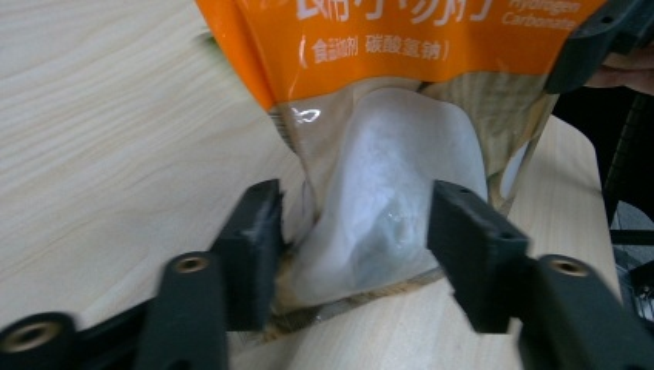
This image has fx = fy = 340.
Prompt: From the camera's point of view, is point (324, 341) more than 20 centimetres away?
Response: nope

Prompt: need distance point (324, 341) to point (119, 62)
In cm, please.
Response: Roughly 20 centimetres in a straight line.

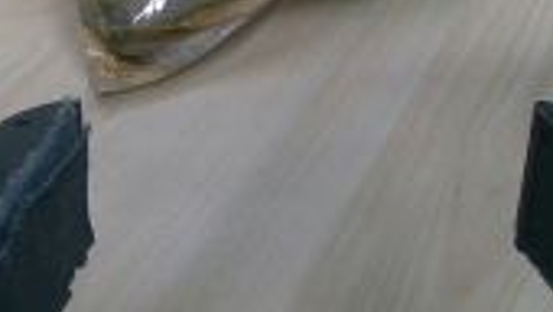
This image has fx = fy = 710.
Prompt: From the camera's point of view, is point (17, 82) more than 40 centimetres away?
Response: nope

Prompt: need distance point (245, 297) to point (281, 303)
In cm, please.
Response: Roughly 1 centimetre in a straight line.

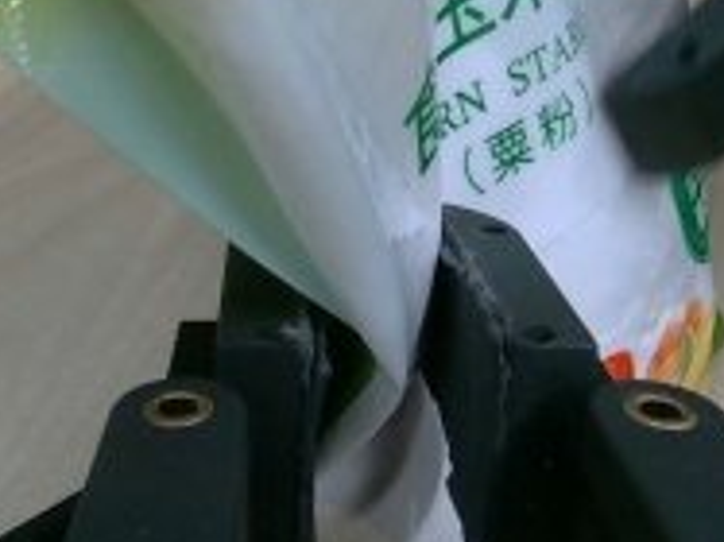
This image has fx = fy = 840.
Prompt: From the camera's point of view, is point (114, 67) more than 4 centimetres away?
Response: yep

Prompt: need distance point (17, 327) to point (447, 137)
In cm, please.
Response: Roughly 12 centimetres in a straight line.

